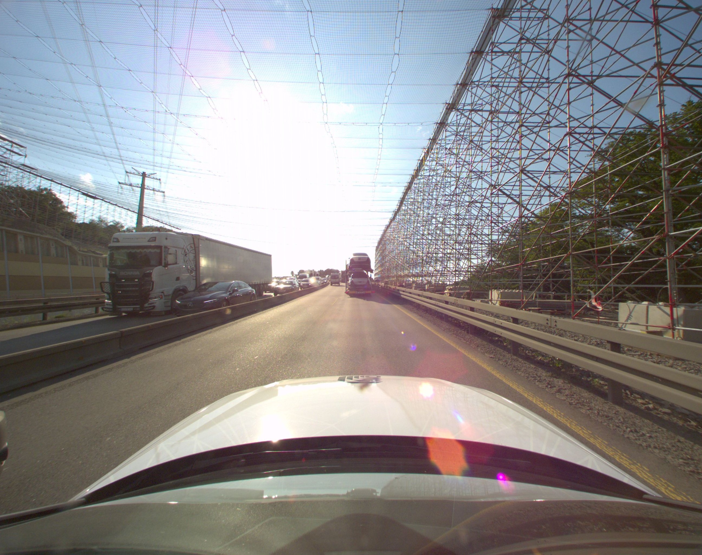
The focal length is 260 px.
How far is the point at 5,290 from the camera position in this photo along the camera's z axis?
4145 cm

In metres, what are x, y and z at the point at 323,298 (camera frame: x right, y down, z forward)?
(-2.53, 1.71, 20.28)

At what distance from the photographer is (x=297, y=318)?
10216 millimetres

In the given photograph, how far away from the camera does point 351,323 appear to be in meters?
8.80

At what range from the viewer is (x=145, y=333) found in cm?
611

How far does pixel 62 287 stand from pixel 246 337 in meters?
68.7

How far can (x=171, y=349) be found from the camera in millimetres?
5862

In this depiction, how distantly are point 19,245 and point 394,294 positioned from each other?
65.1 m

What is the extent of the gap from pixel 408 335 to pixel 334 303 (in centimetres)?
982

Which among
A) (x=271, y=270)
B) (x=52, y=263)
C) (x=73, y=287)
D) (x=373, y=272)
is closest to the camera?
(x=373, y=272)

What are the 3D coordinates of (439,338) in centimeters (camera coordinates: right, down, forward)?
(208, 153, 650)

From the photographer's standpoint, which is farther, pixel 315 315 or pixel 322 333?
pixel 315 315

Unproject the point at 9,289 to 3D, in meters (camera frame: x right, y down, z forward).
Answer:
(-55.47, 2.15, 42.06)

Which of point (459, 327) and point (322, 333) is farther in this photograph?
point (459, 327)

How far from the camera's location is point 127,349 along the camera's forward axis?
5.53 metres

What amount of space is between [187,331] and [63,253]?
6947 cm

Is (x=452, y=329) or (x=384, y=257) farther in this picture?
(x=384, y=257)

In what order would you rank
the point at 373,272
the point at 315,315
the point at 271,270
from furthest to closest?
the point at 271,270, the point at 373,272, the point at 315,315

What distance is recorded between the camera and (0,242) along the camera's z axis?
138 feet

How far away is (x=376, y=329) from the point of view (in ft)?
25.4

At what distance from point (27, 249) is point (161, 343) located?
218 feet

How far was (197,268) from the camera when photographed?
555 inches

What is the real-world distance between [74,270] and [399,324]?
241 ft
